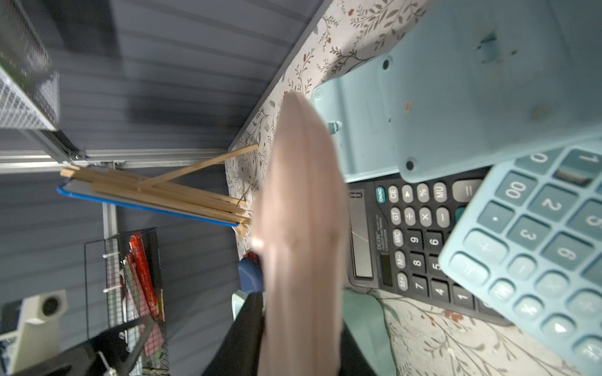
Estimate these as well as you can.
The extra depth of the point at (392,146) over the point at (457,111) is 0.06m.
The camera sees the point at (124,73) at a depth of 0.40m.
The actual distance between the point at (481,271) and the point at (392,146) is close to 0.12m.
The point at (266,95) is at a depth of 0.51m.
